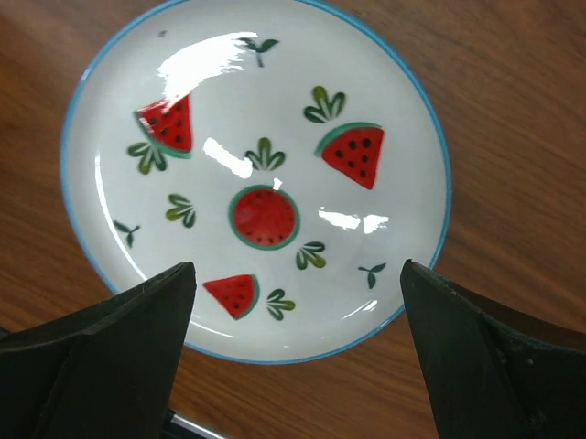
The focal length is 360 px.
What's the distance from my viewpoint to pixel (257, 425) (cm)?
about 30.7 cm
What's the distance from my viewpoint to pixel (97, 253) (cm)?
about 21.3 cm
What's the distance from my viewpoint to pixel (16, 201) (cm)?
about 23.8 cm
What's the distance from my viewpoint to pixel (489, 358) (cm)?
about 7.9 cm
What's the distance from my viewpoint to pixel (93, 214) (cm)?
about 20.8 cm
